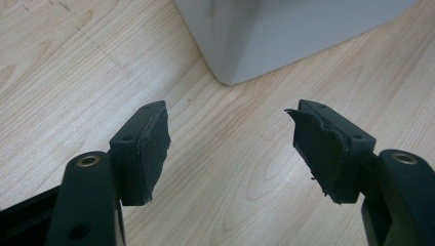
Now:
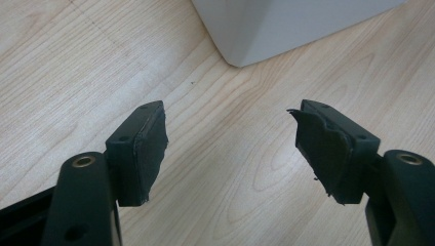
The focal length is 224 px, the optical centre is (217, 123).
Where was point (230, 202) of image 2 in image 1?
[225, 211]
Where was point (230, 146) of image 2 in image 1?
[225, 158]
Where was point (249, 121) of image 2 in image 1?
[243, 134]
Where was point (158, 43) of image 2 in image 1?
[157, 64]
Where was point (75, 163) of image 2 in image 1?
on the gripper
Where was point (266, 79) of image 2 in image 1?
[258, 94]
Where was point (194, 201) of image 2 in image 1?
[192, 210]
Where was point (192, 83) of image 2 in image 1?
[189, 100]
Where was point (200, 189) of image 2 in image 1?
[197, 199]
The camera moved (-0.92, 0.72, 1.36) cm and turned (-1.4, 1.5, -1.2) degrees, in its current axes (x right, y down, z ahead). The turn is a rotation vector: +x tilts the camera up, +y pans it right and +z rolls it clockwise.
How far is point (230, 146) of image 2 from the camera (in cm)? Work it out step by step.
In image 1: (225, 158)
Lens distortion: small
With the camera's turn undone = (225, 158) rotated by (1.4, -1.5, 1.2) degrees = (218, 152)
Shift in x = 218 - 230 = -12 px
Pixels from centre = 218 - 217 = 1 px
Depth = (focal length * move right - pixels from centre * move ahead) / shift = (224 * (-0.92) - 1 * 1.36) / (-12) = (-206.08 - 1.36) / (-12) = -207.44 / (-12) = 17.3 cm
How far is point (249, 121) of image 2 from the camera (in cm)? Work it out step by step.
In image 1: (243, 134)
Lens distortion: small
With the camera's turn undone = (243, 134) rotated by (1.4, -1.5, 1.2) degrees = (237, 129)
Shift in x = 237 - 249 = -12 px
Pixels from centre = 237 - 217 = 20 px
Depth = (focal length * move right - pixels from centre * move ahead) / shift = (224 * (-0.92) - 20 * 1.36) / (-12) = (-206.08 - 27.2) / (-12) = -233.28 / (-12) = 19.4 cm
